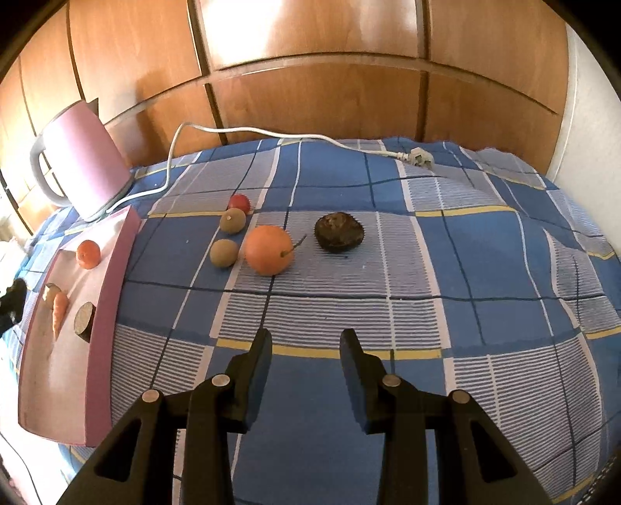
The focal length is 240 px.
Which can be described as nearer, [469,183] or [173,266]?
[173,266]

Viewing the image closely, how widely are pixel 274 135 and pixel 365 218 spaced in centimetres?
23.8

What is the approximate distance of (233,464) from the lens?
0.344ft

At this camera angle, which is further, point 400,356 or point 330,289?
point 330,289

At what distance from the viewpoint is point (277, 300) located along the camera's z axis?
184 mm

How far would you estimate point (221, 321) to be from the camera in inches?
6.89

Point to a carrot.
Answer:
(59, 313)

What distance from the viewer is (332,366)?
0.146 meters

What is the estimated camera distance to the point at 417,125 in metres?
0.345

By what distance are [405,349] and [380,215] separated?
14.4cm

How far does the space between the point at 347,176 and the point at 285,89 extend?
221 millimetres

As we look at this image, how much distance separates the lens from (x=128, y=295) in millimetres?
197

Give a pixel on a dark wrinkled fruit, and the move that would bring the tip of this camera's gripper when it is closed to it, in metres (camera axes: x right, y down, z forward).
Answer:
(339,232), offset (0.027, -0.069, 0.069)

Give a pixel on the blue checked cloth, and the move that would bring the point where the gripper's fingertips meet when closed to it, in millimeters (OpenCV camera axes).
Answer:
(466, 291), offset (135, -19, 39)

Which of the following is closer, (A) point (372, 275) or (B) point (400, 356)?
(B) point (400, 356)

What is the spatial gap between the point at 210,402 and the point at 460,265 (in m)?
0.217

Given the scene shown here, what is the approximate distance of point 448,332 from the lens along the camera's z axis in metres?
0.149

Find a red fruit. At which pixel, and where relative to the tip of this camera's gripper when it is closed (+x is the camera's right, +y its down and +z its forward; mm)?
(239,202), offset (-73, -111, 118)

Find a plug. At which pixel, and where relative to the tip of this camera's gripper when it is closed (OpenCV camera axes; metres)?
[421,157], offset (0.160, -0.193, 0.146)

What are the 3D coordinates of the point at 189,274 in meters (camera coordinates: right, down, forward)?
(-0.111, 0.003, 0.209)

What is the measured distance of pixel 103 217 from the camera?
1.037 ft

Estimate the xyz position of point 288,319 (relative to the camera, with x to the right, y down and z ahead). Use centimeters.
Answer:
(-1.2, 3.5, 17.2)

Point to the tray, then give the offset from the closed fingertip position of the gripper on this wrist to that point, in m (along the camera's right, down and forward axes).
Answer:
(113, 272), offset (-0.197, -0.035, 0.056)
